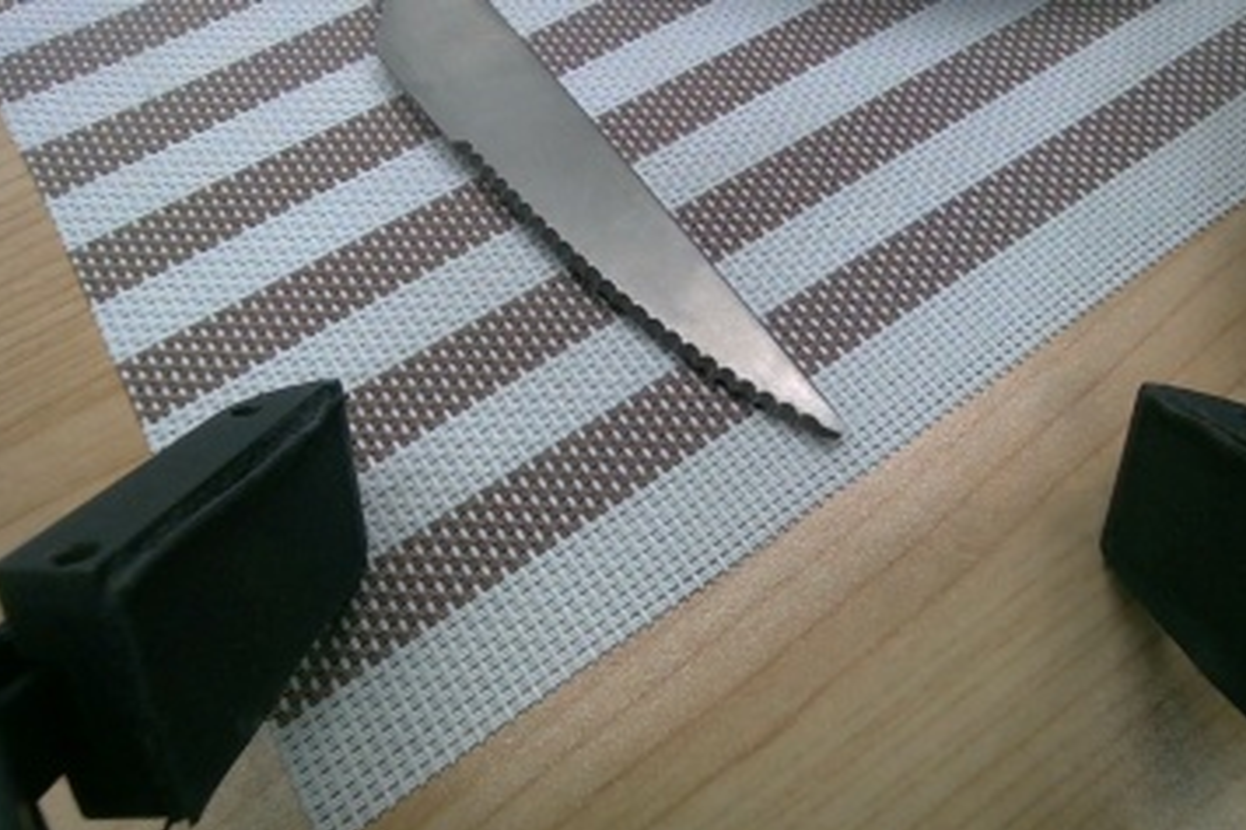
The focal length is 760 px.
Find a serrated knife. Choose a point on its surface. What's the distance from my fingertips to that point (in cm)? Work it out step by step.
Where the fingertips would meet: at (753, 434), depth ~ 11.2 cm
Serrated knife: at (610, 264), depth ~ 10.9 cm
Forward = object depth - fingertip depth = 10.9 - 11.2 = -0.3 cm
Right of the fingertips ~ -2.1 cm
Down from the fingertips ~ -2.4 cm
Distance = sqrt(forward**2 + right**2 + down**2) = sqrt((-0.3)**2 + (-2.1)**2 + (-2.4)**2) = 3.2 cm
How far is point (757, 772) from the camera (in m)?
0.086
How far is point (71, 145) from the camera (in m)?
0.120
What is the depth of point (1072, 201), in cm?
11.7
